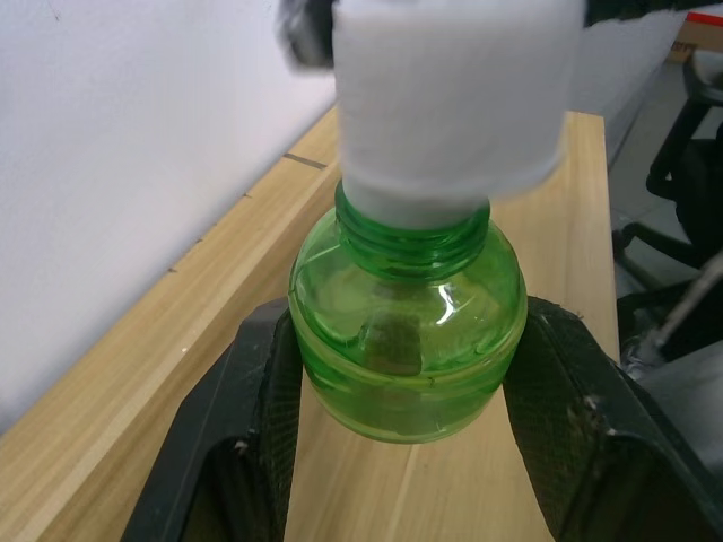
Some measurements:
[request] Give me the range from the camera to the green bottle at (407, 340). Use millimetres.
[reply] 69 mm
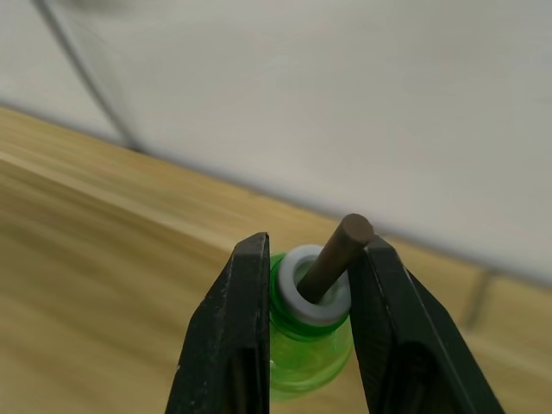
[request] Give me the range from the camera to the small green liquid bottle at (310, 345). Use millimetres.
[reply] 91 mm
